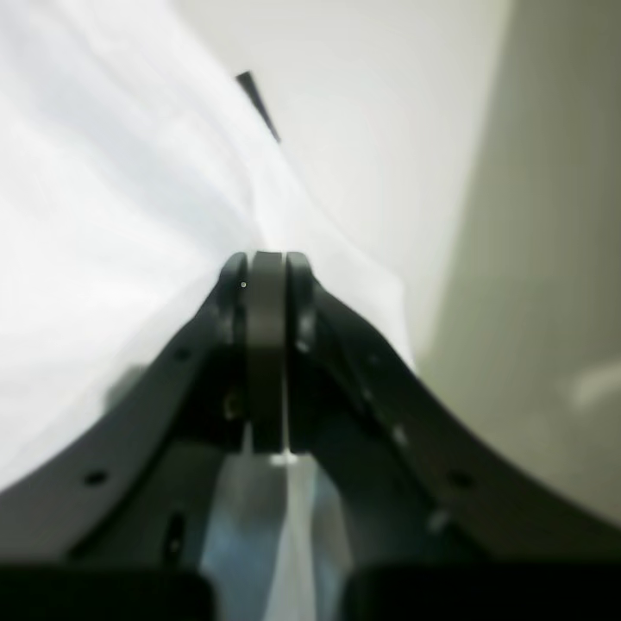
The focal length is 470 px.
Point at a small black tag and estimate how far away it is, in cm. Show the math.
Location: (258, 103)
Edge pixels: (242, 72), (276, 140)
Span in pixels = √((276 - 242)² + (140 - 72)²) = 76 px
Actual span ≈ 1.7 cm
Depth = focal length × actual span / span in pixels = 470 × 1.7 / 76 = 10.5 cm
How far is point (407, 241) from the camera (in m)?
0.125
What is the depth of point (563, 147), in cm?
14.5
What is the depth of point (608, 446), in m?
0.148
